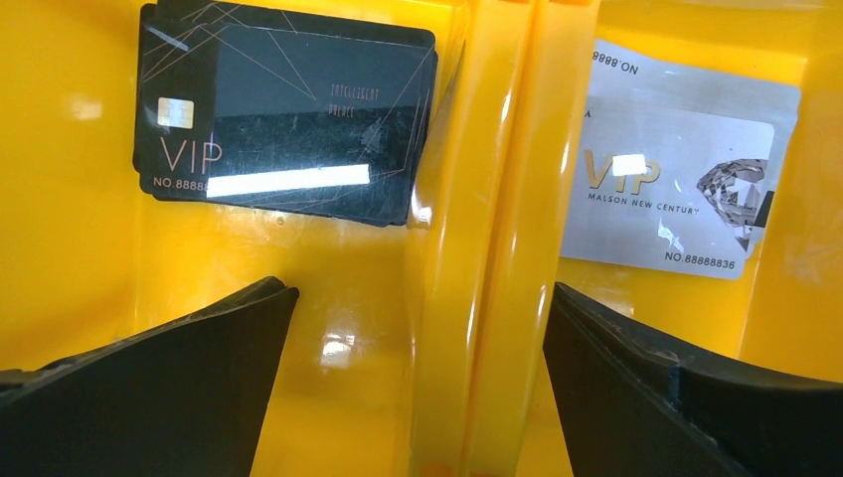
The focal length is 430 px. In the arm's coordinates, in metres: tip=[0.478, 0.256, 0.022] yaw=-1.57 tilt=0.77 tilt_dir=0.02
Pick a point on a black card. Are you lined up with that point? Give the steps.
Black card: pixel (288, 129)
Going straight down, the gripper lands at: (410, 289)
Offset right in the picture ≈ -0.039 m
Offset up in the picture ≈ 0.052 m
Picture right, in the arm's axes = (cos(yaw), sin(yaw)) = (cos(-1.57), sin(-1.57)) = (0.001, -1.000)
Picture up, in the arm's axes = (-sin(yaw), cos(yaw)) = (1.000, 0.001)
Move = offset right · picture right + offset up · picture up = -0.039 · (0.001, -1.000) + 0.052 · (1.000, 0.001) = (0.052, 0.039) m
Goal = tip + move = (0.478, 0.256) + (0.052, 0.039) = (0.530, 0.295) m
Length of the move = √(0.052² + 0.039²) = 0.065 m
Lined up (within 0.02 m)? 0.065 ≥ 0.02, so no
